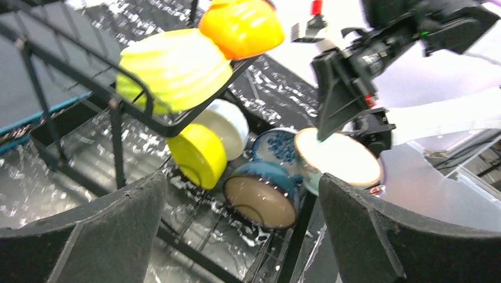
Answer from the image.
Q: The blue-white patterned bowl at (x=273, y=148) vs the glossy yellow round bowl at (x=176, y=60), closer to tool tip?
A: glossy yellow round bowl
Q: Could you tell me how far to the left or right the white bowl at (x=338, y=156) is from the fingers in centimetres? Just the number. Count right as positive.
A: 14.0
Q: How far ahead along the tool axis is the white bowl at (x=338, y=156) from the TCP in centimetres? Just the number.
A: 14.7
